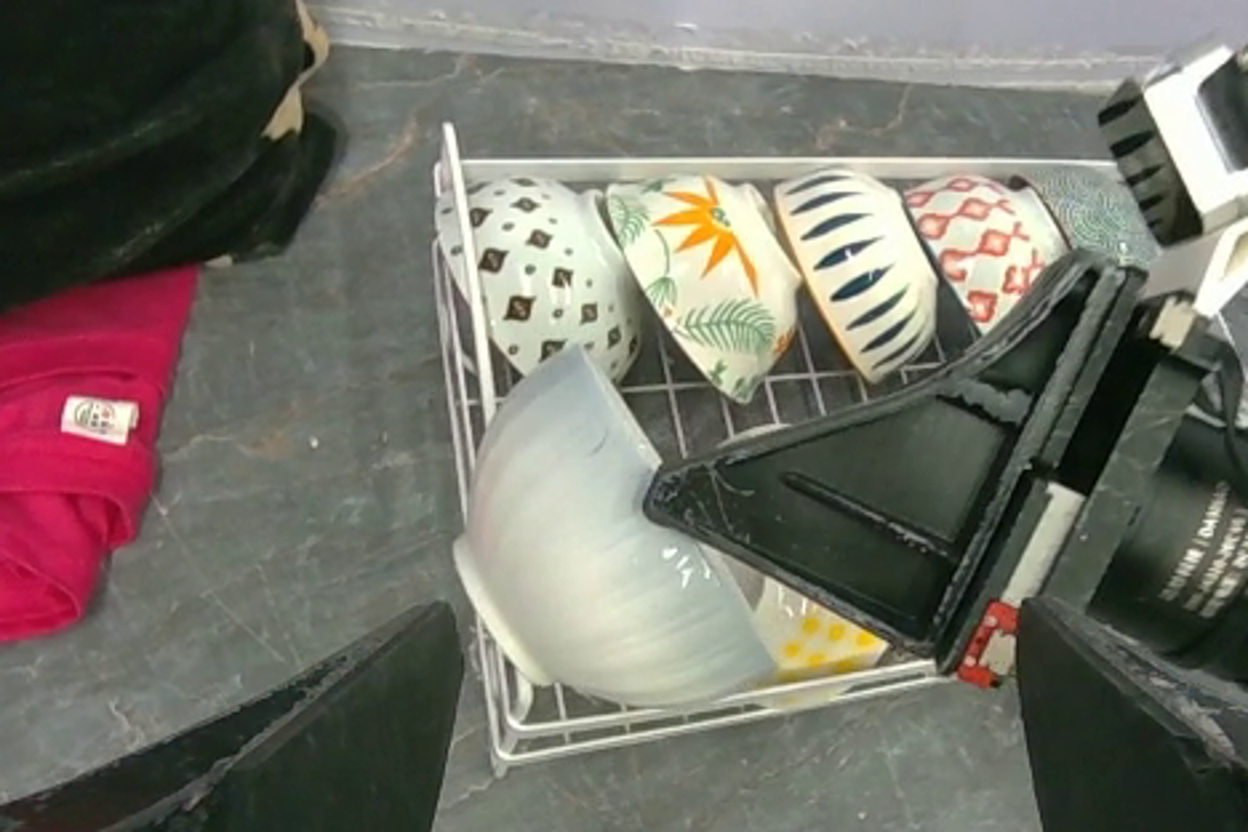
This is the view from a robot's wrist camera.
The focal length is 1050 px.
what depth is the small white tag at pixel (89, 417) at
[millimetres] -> 452 mm.
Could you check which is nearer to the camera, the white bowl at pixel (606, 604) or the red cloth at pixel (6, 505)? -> The white bowl.
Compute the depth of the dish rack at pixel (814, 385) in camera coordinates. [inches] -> 23.4 in.
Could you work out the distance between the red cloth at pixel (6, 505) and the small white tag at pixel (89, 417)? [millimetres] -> 49 mm.
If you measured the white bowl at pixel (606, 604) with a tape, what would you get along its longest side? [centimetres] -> 8.9 cm.
